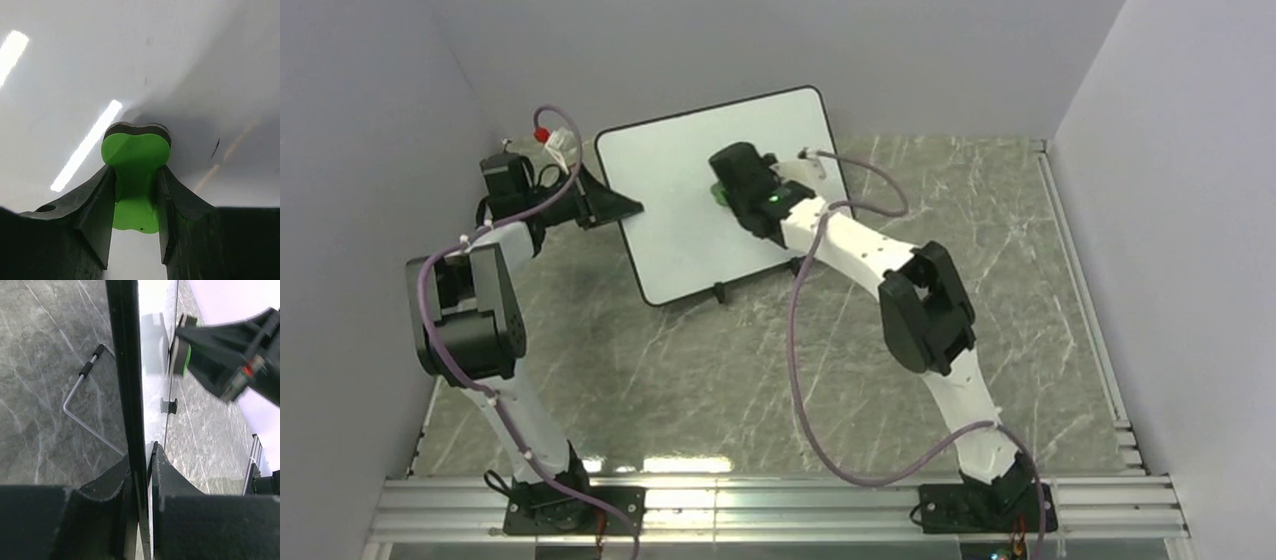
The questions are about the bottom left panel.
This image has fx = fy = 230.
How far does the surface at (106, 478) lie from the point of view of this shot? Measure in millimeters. Somewhere near 90 mm.
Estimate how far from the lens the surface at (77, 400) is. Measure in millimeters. It's 303 mm away.
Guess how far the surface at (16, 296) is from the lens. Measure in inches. It's 10.9 in away.
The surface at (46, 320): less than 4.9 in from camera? no
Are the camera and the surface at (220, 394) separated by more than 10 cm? yes
